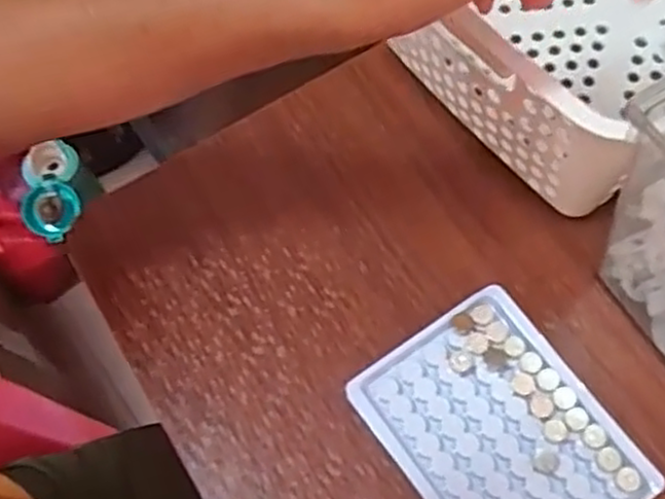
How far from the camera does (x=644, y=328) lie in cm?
37.8

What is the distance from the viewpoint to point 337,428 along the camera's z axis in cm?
38.4

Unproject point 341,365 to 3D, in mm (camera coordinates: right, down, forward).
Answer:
(5, 63, 393)

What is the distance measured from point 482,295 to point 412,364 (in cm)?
5.1

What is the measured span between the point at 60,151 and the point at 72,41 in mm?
609

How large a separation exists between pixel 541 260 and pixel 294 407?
0.527ft

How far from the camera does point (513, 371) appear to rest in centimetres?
36.1

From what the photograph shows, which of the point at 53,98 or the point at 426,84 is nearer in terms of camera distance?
the point at 53,98

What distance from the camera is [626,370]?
1.236 ft

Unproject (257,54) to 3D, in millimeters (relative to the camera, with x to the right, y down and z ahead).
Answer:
(-29, -75, 291)

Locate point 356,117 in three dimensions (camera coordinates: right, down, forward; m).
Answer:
(0.015, -0.081, 0.460)

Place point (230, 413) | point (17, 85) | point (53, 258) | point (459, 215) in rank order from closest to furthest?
1. point (17, 85)
2. point (230, 413)
3. point (459, 215)
4. point (53, 258)

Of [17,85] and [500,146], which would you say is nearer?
[17,85]

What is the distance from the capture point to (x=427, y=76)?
436 mm

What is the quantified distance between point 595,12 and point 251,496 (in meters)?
0.364

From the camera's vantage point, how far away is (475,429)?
0.355 meters

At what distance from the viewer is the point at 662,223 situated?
0.331m

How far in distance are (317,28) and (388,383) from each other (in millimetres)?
181

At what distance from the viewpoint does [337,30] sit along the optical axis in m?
0.269

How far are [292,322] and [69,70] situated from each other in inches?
6.83

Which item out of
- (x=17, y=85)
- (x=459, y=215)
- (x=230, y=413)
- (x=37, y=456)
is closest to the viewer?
(x=17, y=85)

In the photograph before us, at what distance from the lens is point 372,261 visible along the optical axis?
408mm
